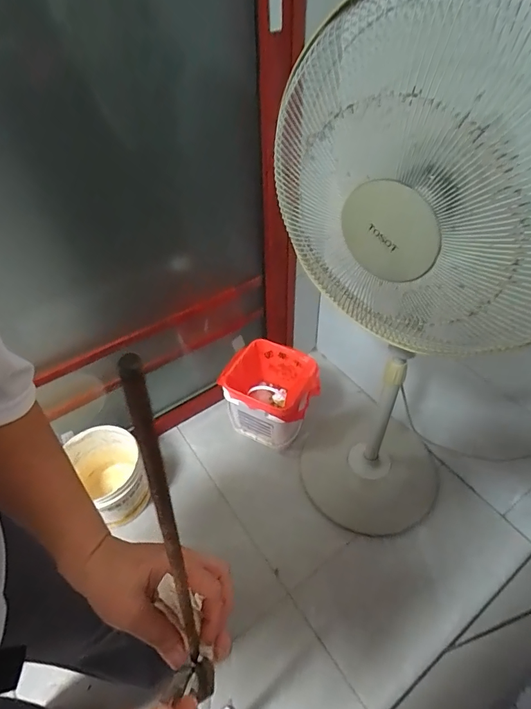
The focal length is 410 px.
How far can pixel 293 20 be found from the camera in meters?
0.809

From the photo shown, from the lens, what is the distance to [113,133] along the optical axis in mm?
1254

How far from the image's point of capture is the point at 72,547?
12.83 inches

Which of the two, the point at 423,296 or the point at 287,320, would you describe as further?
the point at 287,320

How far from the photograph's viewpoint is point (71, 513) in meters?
0.337

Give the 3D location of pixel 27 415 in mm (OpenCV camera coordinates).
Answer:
(-199, 51, 341)

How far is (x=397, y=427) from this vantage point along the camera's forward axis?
1214mm

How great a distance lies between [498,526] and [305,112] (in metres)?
1.085

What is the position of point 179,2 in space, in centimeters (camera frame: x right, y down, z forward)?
(-21.1, -86.1, 99.7)

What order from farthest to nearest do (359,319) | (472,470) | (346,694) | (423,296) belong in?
(472,470), (346,694), (359,319), (423,296)

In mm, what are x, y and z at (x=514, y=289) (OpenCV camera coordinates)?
(261, -68, 427)

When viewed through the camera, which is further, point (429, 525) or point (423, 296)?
point (429, 525)

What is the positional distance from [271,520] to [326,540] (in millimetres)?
152

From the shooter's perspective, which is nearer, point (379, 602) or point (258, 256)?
point (379, 602)

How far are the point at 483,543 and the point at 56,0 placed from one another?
1785 mm

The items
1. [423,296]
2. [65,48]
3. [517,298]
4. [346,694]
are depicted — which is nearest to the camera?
[517,298]

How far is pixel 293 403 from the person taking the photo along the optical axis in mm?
1081

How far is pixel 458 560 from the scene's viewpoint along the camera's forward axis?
3.310ft

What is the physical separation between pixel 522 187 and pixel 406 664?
0.978m

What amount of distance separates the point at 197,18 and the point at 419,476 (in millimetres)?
1296

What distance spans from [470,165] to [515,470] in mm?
867

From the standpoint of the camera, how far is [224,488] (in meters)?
1.167

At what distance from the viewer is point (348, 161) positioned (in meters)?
0.463
